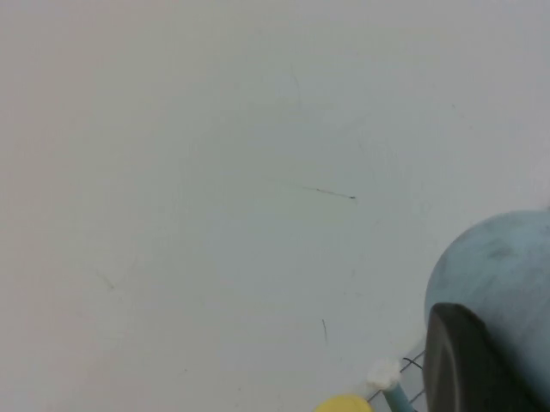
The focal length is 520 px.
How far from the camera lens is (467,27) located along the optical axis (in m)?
0.450

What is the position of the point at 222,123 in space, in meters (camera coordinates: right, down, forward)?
(-0.045, -0.073, 0.435)

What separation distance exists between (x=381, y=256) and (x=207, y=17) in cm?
24.9

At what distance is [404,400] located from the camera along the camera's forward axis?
451 mm

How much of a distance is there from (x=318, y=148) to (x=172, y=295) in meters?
0.175

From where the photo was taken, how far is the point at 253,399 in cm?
45.8

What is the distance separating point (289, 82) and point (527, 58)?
8.43 inches

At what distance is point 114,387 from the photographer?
44.1 cm

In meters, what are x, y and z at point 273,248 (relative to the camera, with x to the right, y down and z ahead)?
(-0.002, 0.033, 0.451)

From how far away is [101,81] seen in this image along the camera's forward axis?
415mm

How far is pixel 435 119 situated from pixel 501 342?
15.20 inches

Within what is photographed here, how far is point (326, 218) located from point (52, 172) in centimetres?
22.6

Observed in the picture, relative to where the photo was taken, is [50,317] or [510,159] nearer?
[50,317]

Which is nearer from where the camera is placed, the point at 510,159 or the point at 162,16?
the point at 162,16

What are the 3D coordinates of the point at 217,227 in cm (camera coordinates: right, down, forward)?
(-5.0, 1.4, 44.3)

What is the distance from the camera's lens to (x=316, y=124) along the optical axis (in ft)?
1.452

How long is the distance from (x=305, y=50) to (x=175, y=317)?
24.9cm

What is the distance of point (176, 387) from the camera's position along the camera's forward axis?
446 mm

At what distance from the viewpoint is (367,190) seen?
0.451 meters

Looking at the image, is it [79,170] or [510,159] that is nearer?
[79,170]

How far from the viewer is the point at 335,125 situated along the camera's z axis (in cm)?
44.3
